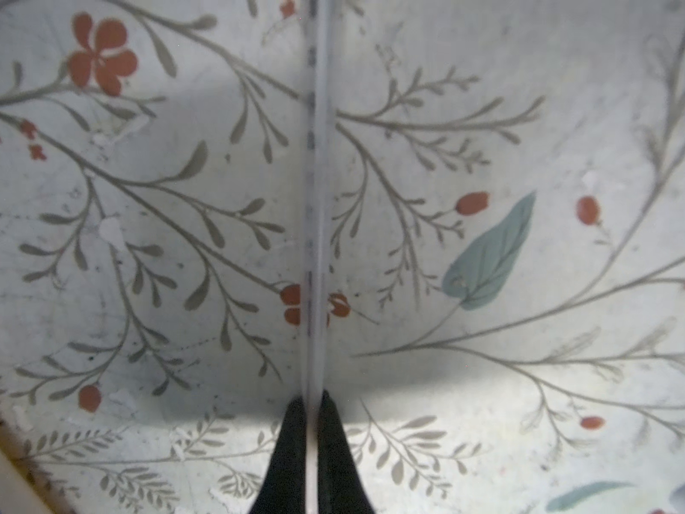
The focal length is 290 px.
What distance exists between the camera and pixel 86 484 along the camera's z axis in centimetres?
9.7

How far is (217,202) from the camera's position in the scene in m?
0.071

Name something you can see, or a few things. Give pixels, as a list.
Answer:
- thin glass rod (314,178)

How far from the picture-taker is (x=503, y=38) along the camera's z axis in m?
0.067

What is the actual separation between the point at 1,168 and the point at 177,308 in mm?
54

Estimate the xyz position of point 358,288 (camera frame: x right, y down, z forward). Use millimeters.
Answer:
(4, 8, 83)

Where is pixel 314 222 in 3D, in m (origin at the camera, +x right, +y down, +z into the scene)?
(-0.008, -0.008, 0.076)

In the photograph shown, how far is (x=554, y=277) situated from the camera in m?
0.089

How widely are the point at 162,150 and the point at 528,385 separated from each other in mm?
126

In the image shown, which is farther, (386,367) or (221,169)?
(386,367)

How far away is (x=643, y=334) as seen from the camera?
9.8cm

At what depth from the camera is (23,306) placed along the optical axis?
0.242 ft

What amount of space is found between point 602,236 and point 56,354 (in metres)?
0.161

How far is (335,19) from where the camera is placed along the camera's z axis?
0.062 m

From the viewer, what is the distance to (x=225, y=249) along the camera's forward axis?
7.6cm

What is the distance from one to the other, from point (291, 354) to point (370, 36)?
3.19 inches

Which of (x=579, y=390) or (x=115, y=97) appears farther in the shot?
(x=579, y=390)
